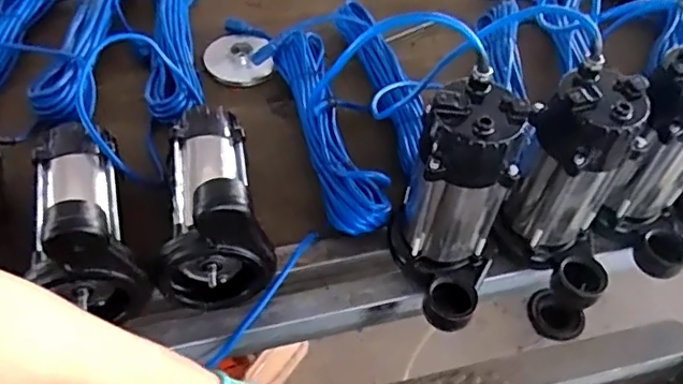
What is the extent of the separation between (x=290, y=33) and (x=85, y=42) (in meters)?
0.30

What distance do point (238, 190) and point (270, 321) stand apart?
0.558 feet

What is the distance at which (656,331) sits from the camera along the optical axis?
2.294 ft

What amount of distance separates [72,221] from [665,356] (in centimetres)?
64.0

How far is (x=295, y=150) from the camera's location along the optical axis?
83.6cm

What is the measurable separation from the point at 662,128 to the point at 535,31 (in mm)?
493

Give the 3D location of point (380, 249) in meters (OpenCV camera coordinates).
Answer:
(0.048, 0.070, 0.745)

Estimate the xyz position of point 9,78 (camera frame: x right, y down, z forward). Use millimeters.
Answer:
(-473, -161, 866)

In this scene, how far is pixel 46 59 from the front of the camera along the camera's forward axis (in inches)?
33.89

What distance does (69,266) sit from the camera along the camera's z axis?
56.4 cm

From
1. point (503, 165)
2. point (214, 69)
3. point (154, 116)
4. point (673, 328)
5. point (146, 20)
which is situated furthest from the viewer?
point (146, 20)

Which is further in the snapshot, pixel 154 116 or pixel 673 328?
pixel 154 116

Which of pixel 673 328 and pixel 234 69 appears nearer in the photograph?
pixel 673 328

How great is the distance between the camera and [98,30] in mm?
925

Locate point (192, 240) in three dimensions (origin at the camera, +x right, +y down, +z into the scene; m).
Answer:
(-0.147, 0.048, 0.603)

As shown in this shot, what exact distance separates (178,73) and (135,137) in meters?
0.14

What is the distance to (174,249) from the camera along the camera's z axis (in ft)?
1.98

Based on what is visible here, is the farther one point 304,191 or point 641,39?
point 641,39

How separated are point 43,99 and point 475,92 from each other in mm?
577

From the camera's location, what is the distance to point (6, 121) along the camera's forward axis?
0.91 m

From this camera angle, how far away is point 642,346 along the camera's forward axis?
685 mm

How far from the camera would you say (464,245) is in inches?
27.19

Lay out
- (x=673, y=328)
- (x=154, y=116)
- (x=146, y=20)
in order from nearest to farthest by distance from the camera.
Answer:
(x=673, y=328), (x=154, y=116), (x=146, y=20)
